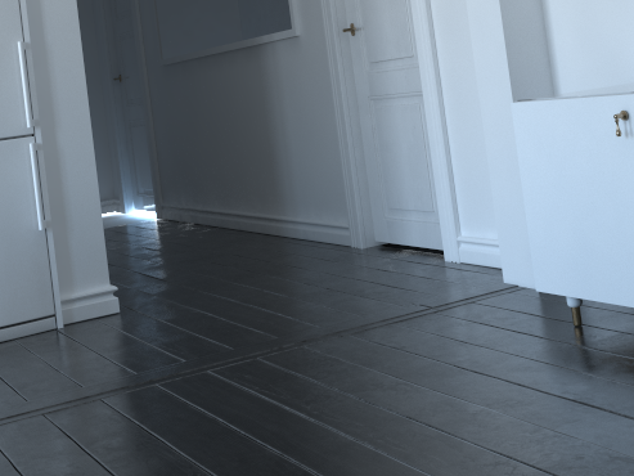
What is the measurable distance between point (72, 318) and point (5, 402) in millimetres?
1207

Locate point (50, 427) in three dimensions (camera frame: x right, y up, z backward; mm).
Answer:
(-754, -525, -3456)

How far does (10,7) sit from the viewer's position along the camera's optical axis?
477cm

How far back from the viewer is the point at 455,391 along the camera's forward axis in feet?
10.5

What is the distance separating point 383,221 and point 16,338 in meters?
1.90

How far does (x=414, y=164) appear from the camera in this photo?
546 centimetres

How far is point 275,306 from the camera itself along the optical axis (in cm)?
474

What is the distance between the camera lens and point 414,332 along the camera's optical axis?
394 cm

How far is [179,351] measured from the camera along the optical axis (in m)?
4.19

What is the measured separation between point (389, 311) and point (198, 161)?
394cm

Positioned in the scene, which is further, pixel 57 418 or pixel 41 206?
pixel 41 206

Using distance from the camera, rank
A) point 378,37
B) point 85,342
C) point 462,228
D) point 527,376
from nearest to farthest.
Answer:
point 527,376 < point 85,342 < point 462,228 < point 378,37

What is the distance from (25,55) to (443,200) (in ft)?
6.32

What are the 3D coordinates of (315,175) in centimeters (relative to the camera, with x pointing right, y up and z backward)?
(-1, 34, -635)

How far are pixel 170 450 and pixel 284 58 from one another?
3726 mm

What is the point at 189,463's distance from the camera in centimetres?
294

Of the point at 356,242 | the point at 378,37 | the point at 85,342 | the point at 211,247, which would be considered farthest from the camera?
the point at 211,247

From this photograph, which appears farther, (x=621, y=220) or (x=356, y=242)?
(x=356, y=242)

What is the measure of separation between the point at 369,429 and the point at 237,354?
1.09 meters

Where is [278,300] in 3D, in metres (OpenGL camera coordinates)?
(-0.16, -0.25, -4.87)

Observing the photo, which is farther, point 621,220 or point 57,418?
point 57,418

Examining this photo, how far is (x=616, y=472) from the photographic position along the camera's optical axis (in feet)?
8.00

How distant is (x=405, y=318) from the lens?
4166 mm
